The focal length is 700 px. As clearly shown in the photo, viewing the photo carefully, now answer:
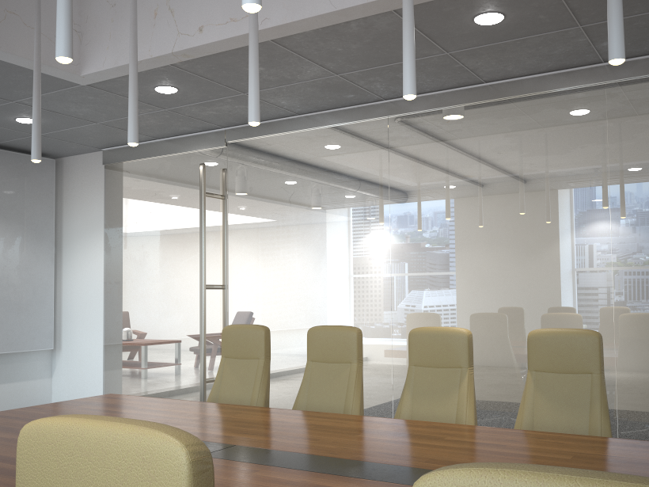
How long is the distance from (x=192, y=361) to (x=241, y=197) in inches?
76.7

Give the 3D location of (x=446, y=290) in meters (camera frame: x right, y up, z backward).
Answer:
(1.12, -0.43, -6.42)

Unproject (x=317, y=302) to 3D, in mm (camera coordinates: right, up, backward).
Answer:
(-68, -605, -7142)

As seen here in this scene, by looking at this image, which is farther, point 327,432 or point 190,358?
point 190,358

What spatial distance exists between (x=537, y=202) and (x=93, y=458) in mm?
5378

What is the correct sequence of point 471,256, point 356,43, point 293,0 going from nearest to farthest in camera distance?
point 293,0 → point 356,43 → point 471,256

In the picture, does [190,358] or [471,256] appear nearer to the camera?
[471,256]

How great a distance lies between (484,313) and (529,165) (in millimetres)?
1359

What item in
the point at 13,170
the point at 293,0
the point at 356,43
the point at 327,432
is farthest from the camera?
the point at 13,170

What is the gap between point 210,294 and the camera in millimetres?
7885

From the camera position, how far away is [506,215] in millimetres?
6169

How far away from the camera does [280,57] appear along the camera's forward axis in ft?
18.3

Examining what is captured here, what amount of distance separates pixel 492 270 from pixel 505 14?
7.58 feet

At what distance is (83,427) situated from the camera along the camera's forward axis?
1.22 metres

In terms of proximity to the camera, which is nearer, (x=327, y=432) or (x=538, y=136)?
(x=327, y=432)

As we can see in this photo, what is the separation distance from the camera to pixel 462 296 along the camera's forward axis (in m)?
6.34

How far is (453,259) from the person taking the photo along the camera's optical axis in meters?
6.41

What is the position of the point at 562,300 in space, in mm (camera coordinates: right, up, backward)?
(2000, -479, -5878)

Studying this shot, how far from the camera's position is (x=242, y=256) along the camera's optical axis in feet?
25.2

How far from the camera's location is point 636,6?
466cm

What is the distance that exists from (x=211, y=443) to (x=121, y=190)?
19.2 ft

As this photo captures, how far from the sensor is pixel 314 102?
22.6 feet

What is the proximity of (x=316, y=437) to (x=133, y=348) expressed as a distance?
5408 mm
